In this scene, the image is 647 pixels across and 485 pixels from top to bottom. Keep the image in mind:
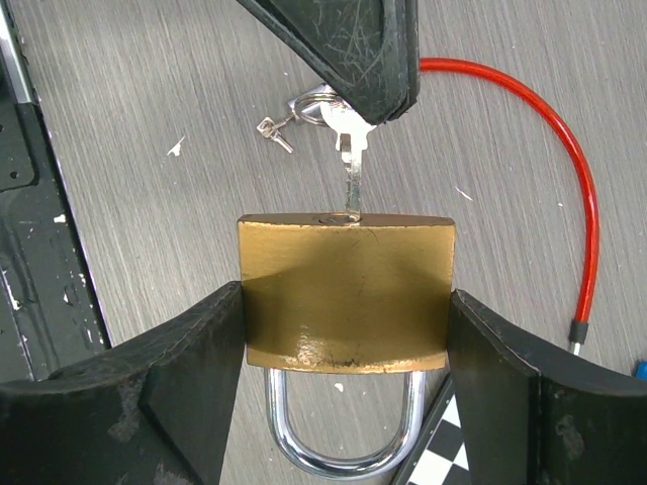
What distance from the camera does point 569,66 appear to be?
0.48m

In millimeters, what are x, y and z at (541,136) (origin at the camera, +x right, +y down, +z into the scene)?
(248, -120, 479)

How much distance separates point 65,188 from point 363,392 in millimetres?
341

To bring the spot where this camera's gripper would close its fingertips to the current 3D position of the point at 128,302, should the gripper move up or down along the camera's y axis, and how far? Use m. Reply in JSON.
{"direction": "down", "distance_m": 0.038}

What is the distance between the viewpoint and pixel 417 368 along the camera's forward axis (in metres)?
0.14

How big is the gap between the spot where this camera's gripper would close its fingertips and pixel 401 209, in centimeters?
31.7

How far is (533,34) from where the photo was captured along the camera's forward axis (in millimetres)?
475

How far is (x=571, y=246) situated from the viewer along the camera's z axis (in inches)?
19.21

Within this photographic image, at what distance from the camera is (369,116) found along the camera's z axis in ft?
0.39

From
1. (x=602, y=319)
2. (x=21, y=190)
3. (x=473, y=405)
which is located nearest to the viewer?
(x=473, y=405)

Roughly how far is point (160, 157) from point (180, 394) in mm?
365

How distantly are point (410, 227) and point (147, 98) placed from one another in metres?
0.36

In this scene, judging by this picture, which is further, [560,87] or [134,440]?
[560,87]

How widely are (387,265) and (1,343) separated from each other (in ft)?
1.32

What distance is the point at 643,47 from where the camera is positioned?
501 millimetres

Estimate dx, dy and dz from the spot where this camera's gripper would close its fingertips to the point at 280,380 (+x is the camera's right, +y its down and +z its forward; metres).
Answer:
(-0.024, 0.033, 0.012)

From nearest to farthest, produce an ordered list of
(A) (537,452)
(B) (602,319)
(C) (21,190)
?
(A) (537,452)
(C) (21,190)
(B) (602,319)

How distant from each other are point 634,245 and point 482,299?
215mm

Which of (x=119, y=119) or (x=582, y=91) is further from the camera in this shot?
(x=582, y=91)

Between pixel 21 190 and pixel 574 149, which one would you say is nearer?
pixel 21 190

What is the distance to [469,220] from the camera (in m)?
0.47

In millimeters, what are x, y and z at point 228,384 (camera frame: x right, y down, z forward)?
(-25, 39, 121)

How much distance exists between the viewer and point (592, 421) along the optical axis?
53mm

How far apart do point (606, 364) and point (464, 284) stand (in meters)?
0.22

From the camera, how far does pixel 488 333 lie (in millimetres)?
97

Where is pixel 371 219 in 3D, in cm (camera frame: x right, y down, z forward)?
(1.6, -0.7, 14.2)

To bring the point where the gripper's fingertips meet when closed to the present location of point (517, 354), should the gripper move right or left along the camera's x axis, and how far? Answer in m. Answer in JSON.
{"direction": "right", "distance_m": 0.030}
